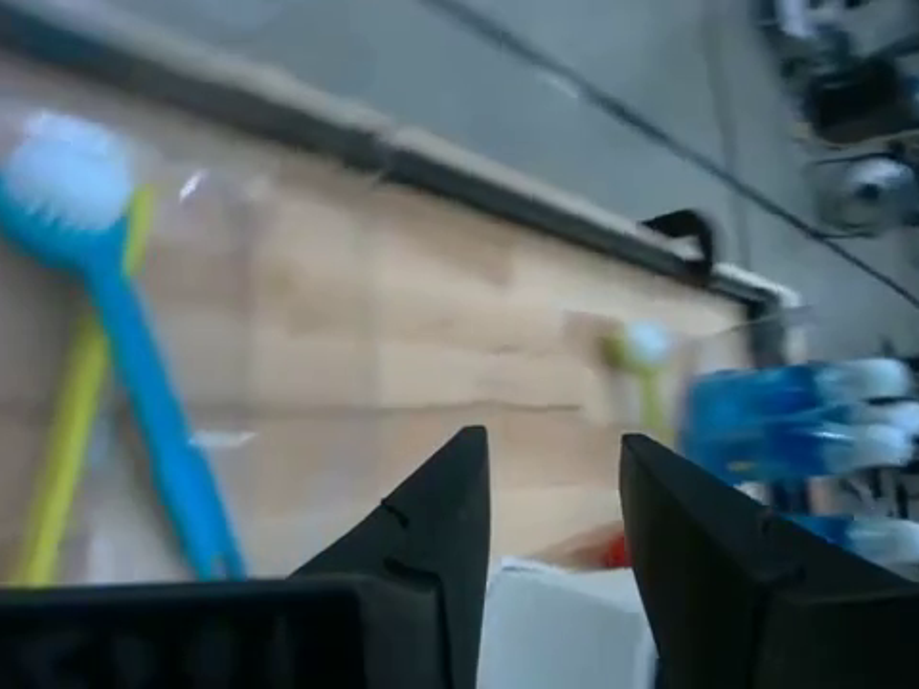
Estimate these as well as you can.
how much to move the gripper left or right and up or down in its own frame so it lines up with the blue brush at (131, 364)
The gripper should go 16.0 cm left and 3.3 cm down.
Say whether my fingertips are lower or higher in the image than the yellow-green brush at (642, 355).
In the image, the fingertips appear lower than the yellow-green brush at (642, 355).
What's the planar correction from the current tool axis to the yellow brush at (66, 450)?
You'd move 17.3 cm left and 5.6 cm down.
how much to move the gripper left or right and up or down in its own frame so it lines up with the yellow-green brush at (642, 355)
You'd move 9.4 cm right and 11.3 cm down.
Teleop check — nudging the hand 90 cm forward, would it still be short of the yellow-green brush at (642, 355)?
no
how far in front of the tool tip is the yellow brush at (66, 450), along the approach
10.2 cm along the approach axis.
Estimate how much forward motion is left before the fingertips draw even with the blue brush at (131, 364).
Still 13.1 cm.
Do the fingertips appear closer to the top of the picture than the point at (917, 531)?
Yes.
